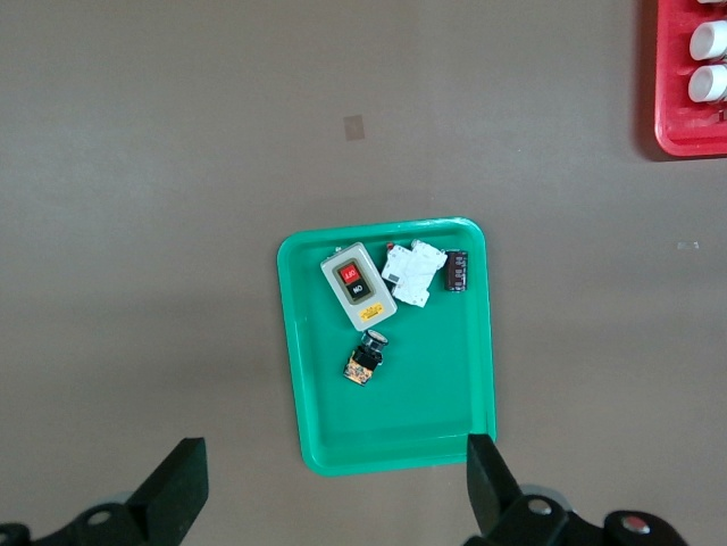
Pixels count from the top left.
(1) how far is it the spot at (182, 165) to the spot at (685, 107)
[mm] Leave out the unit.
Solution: 654
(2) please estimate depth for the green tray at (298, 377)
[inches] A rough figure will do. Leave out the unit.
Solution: 23
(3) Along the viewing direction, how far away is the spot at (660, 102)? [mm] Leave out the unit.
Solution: 554
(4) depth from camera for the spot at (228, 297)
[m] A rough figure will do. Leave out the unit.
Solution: 0.59
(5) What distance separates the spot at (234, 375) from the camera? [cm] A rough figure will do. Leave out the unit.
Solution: 60
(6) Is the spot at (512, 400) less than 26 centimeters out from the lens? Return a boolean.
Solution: False
